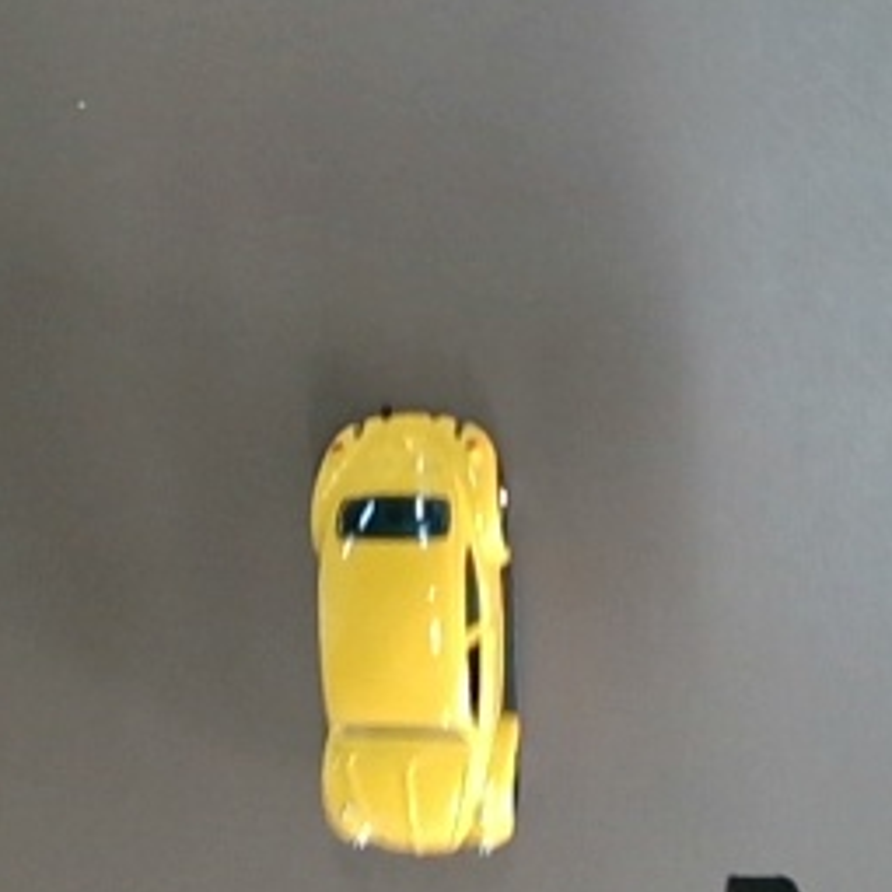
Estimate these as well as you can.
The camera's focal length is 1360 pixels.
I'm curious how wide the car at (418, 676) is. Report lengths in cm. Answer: 4.5cm
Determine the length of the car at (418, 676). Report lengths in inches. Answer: 4.1in
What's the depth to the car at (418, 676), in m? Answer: 0.302m
